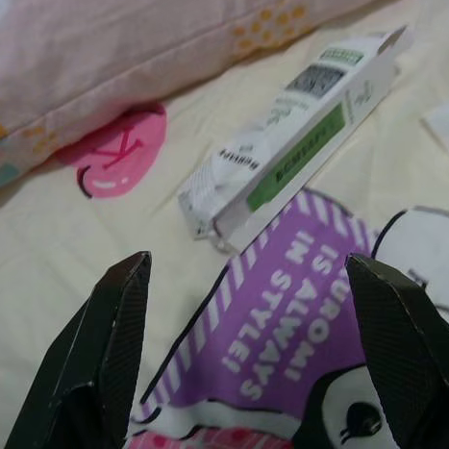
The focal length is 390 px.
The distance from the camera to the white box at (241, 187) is 17.9 cm.
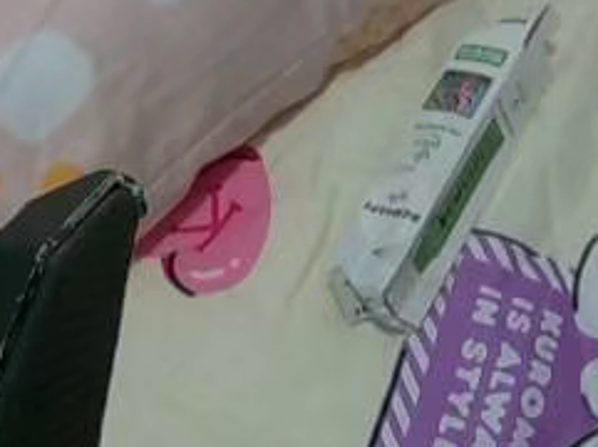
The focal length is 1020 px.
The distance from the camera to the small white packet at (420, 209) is 39.6 cm.
